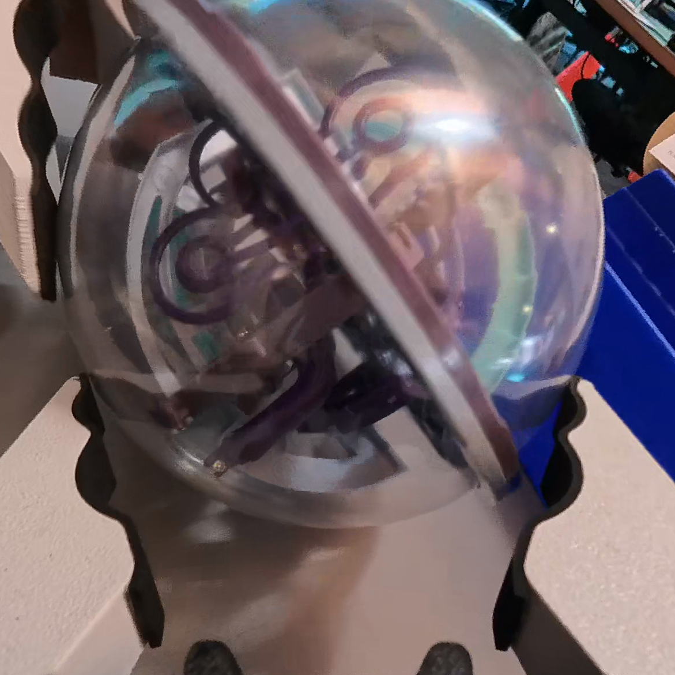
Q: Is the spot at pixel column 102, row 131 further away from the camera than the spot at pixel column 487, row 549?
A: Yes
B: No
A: B: No
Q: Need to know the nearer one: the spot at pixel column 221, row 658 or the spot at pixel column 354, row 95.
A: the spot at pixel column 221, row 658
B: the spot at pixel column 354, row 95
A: A: the spot at pixel column 221, row 658
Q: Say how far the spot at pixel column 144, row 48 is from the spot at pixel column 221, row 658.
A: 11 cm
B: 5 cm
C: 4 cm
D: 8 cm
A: A: 11 cm
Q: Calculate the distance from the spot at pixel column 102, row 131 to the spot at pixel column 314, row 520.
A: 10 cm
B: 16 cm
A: A: 10 cm
